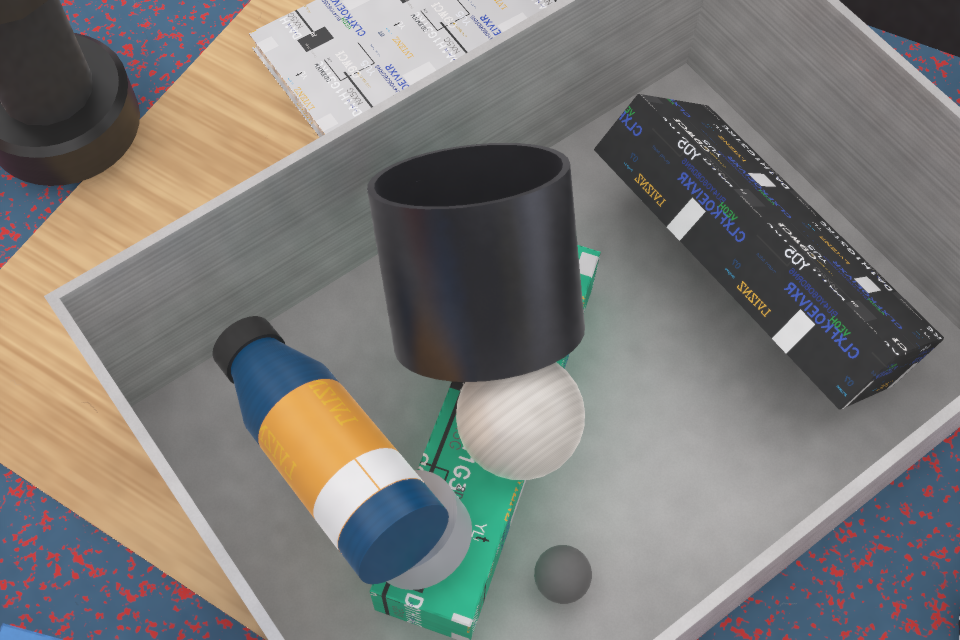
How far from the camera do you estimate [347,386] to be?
58.9 centimetres

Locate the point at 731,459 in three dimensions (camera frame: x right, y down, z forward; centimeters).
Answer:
(12.5, 6.9, 57.5)

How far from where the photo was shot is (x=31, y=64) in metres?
0.578

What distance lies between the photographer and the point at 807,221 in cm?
58.5

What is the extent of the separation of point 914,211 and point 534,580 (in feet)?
0.875

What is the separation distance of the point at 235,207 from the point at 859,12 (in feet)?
2.142

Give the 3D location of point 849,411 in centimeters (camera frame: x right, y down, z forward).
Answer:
(18.7, 4.6, 58.8)

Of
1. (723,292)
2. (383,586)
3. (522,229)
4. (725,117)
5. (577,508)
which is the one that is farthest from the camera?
(725,117)

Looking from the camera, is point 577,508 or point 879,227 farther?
point 879,227

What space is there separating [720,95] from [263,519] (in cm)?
35.3

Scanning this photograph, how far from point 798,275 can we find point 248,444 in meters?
0.276

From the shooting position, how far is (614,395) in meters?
0.589

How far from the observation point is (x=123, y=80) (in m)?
0.636

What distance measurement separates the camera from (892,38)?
70.4 centimetres

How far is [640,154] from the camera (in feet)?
1.883

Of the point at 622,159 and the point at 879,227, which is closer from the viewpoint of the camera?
the point at 622,159

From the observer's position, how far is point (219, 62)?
68.4 centimetres

